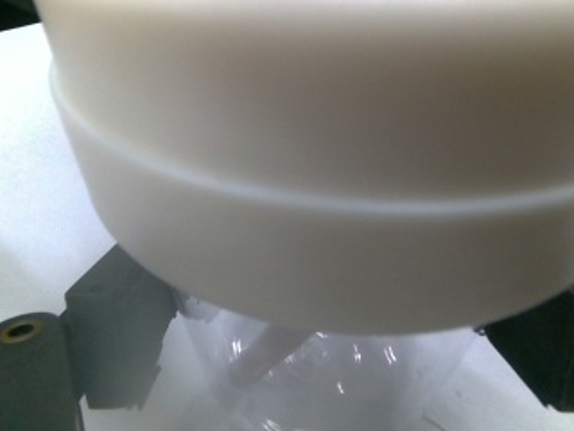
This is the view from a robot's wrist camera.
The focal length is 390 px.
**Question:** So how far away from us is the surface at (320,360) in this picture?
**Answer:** Approximately 12.7 centimetres.

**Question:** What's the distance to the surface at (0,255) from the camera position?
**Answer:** Approximately 15.9 centimetres.

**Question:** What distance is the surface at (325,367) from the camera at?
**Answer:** Approximately 12.5 centimetres.

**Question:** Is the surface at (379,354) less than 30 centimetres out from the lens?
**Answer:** Yes.

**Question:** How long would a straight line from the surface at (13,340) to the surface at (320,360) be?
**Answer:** Approximately 9.1 centimetres.

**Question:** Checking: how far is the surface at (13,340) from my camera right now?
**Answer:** Approximately 5.7 centimetres.

